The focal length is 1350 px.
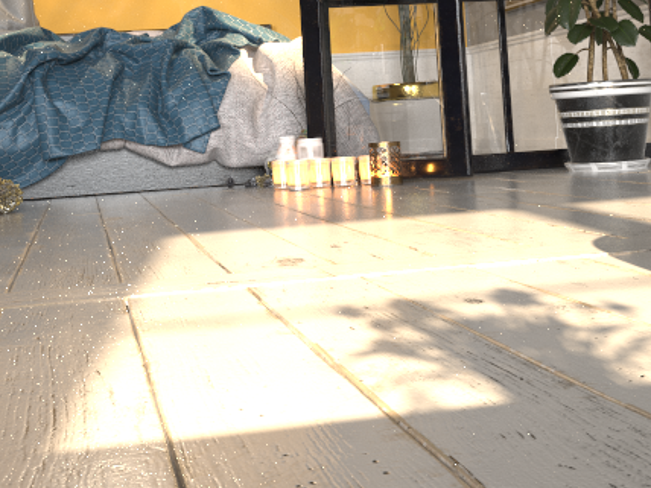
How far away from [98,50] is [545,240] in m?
3.38

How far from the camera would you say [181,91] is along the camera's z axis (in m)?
5.02

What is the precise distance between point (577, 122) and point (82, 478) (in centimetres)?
370

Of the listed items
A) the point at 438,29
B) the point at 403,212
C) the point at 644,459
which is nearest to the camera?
the point at 644,459

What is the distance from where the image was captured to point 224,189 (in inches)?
193

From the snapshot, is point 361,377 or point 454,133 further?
point 454,133

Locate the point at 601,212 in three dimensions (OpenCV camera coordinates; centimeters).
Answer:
(56, -6, 271)

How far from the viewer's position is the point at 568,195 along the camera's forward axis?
3.29 m

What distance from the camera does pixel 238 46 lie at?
5272mm

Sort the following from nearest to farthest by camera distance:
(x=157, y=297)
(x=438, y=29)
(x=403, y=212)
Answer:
(x=157, y=297) < (x=403, y=212) < (x=438, y=29)

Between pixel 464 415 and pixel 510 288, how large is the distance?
67 cm

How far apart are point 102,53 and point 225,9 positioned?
83.5 inches

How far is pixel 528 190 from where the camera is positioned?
11.7 feet

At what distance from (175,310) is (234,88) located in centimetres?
348

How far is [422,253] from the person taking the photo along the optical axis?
84.4 inches

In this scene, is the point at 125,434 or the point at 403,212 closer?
the point at 125,434

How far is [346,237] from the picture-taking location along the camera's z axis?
250 cm

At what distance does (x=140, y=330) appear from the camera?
4.93ft

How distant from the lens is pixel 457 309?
4.89 feet

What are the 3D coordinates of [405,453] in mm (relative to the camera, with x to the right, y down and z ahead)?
(51, 130, 883)

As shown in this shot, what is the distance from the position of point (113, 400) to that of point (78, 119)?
12.9 ft

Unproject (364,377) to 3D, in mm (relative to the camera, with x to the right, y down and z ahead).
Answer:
(33, 108, 1144)

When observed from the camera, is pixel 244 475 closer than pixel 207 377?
Yes
